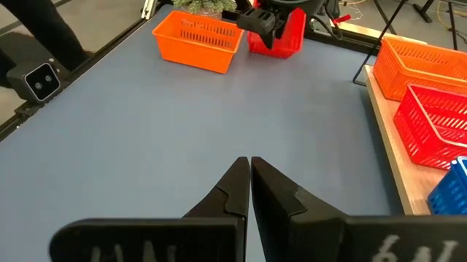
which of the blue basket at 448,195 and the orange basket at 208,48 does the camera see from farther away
The orange basket
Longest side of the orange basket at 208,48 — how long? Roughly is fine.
6 in
